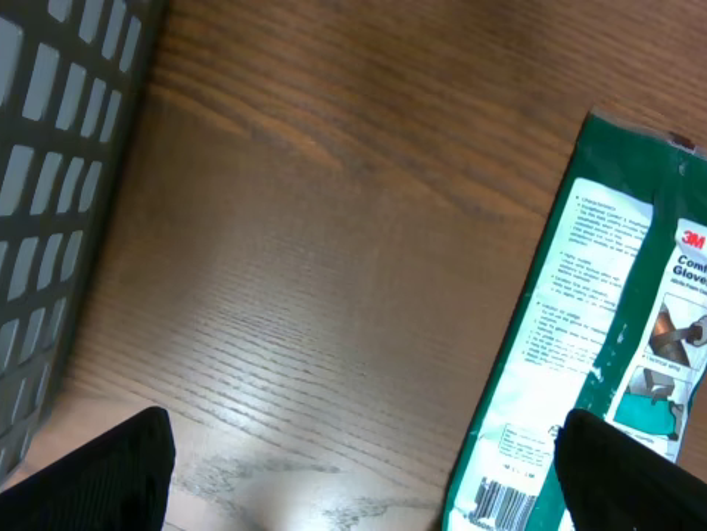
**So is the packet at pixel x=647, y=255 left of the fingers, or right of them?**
Right!

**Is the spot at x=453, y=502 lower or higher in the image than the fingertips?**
The spot at x=453, y=502 is lower in the image.

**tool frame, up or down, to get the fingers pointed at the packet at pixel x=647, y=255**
You'd move down.

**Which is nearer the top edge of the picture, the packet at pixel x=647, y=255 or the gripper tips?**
The packet at pixel x=647, y=255 is closer to the top edge than the gripper tips.

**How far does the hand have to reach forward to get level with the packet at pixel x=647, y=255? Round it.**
The packet at pixel x=647, y=255 is 0.19m ahead.

